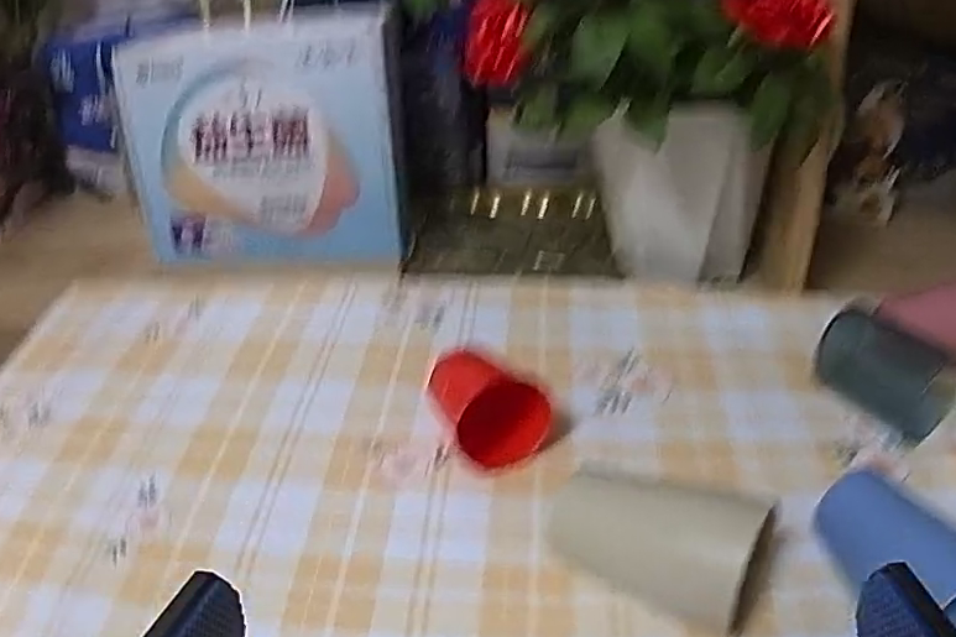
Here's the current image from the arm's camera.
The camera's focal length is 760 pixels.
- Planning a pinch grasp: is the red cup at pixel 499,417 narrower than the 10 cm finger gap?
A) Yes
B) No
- A)
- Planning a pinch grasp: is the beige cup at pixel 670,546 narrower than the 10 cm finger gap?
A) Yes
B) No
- A)
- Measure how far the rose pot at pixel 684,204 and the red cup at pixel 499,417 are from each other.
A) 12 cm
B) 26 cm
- B)
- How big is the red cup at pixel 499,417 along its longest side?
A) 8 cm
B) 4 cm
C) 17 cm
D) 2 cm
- A)
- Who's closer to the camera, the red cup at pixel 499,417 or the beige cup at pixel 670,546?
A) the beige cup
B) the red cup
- A)
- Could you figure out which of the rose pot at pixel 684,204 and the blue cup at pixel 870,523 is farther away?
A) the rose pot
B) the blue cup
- A)
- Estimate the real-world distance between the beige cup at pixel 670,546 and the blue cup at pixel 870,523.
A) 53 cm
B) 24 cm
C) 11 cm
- C)
